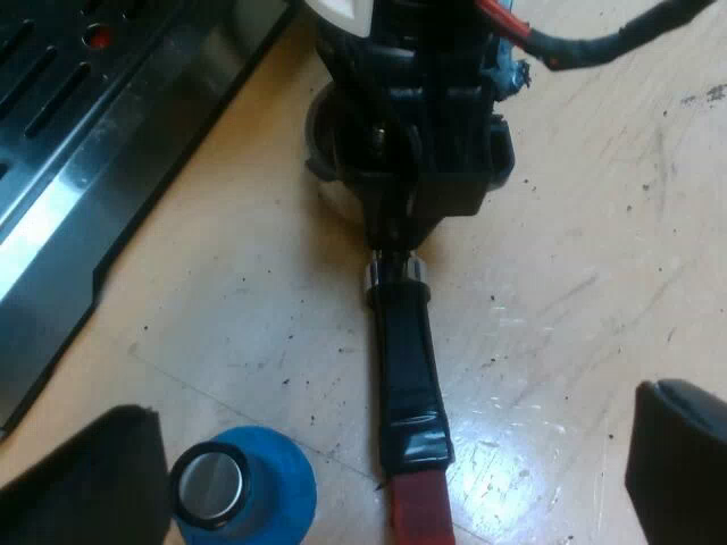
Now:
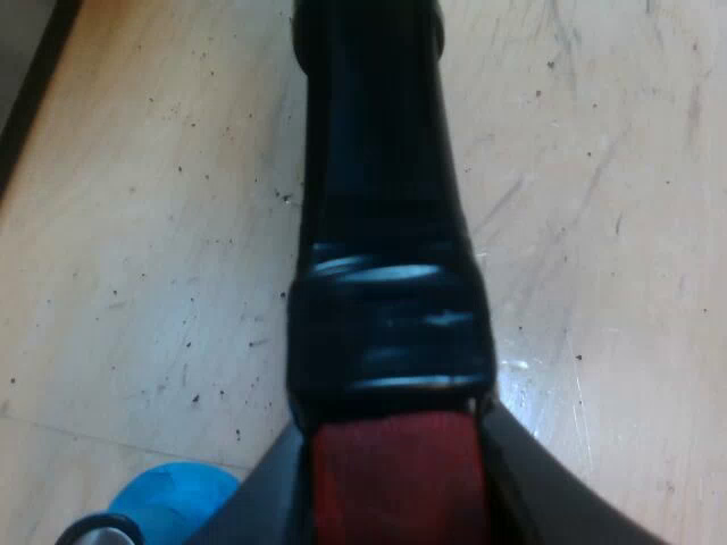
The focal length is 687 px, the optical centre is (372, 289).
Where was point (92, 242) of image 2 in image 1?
[235, 235]
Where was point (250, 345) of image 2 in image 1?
[339, 351]
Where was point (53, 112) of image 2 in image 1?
[231, 125]
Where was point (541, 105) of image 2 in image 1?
[629, 218]
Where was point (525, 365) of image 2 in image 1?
[563, 430]
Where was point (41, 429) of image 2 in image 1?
[158, 372]
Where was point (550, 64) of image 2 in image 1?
[645, 186]
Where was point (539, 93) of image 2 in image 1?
[629, 208]
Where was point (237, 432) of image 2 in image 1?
[312, 417]
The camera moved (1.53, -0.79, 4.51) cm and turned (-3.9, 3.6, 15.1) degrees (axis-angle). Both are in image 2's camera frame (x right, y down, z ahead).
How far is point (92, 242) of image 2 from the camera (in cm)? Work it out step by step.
Match in image 1: (235, 235)
Lens distortion: small
With the camera's turn undone = (235, 235) rotated by (3.9, -3.6, -15.1) degrees = (173, 231)
Shift in x = 173 - 92 = 81 px
Pixels from centre = 173 - 372 = -199 px
Depth = (focal length * move right - pixels from centre * move ahead) / shift = (687 * 1.53 - (-199) * 4.51) / 81 = (1051.11 - (-897.49)) / 81 = 1948.6 / 81 = 24.1 cm
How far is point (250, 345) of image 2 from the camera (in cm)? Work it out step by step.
Match in image 1: (339, 351)
Lens distortion: small
With the camera's turn undone = (339, 351) rotated by (3.9, -3.6, -15.1) degrees = (307, 317)
Shift in x = 307 - 250 = 57 px
Pixels from centre = 307 - 372 = -65 px
Depth = (focal length * move right - pixels from centre * move ahead) / shift = (687 * 1.53 - (-65) * 4.51) / 57 = (1051.11 - (-293.15)) / 57 = 1344.26 / 57 = 23.6 cm
